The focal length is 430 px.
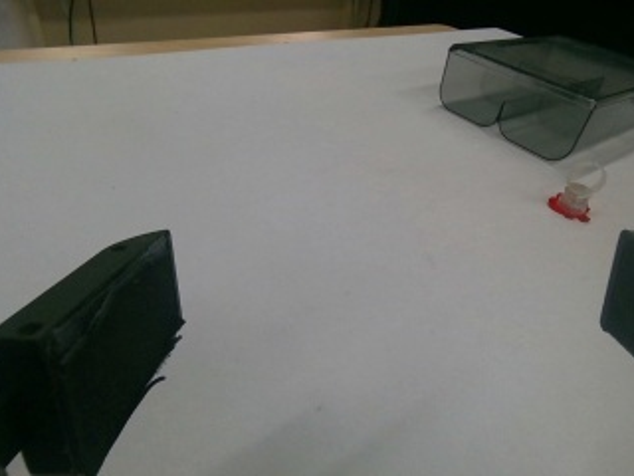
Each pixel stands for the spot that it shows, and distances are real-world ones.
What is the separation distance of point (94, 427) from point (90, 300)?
18 mm

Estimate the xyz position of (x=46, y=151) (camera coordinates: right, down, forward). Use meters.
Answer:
(-0.146, -0.047, 0.241)

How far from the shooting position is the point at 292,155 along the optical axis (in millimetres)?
268

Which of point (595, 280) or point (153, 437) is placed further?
point (595, 280)

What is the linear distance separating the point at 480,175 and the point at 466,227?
2.45 inches

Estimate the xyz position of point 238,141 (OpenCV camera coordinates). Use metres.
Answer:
(-0.049, -0.060, 0.274)

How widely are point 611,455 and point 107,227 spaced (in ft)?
0.703

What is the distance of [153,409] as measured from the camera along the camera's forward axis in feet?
0.439

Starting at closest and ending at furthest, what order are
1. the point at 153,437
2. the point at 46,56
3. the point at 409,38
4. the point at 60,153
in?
1. the point at 153,437
2. the point at 60,153
3. the point at 46,56
4. the point at 409,38

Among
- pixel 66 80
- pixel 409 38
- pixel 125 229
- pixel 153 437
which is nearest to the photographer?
pixel 153 437

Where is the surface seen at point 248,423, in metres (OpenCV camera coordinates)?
(-0.021, 0.057, 0.133)

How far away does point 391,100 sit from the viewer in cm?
35.8

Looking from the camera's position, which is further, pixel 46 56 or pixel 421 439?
pixel 46 56

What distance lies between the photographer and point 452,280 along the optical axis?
193 millimetres

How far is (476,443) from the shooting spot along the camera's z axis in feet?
0.440

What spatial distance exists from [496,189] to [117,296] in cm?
24.3

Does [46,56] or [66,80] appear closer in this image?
[66,80]

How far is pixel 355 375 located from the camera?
0.150 meters

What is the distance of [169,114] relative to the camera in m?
0.294

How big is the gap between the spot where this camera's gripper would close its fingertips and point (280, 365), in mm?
65

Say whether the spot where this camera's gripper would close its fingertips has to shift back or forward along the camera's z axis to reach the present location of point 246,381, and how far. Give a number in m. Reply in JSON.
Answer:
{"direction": "forward", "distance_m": 0.033}

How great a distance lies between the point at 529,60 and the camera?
35.7 cm

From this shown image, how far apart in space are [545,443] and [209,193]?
0.601 feet

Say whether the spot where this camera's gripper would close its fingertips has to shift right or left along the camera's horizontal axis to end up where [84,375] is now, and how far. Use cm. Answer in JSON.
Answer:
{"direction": "left", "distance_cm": 4.9}

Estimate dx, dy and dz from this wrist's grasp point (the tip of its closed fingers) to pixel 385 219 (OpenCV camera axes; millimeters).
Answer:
(19, -12, 114)

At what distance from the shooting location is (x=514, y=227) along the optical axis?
0.761 ft

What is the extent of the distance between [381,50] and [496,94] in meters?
0.190
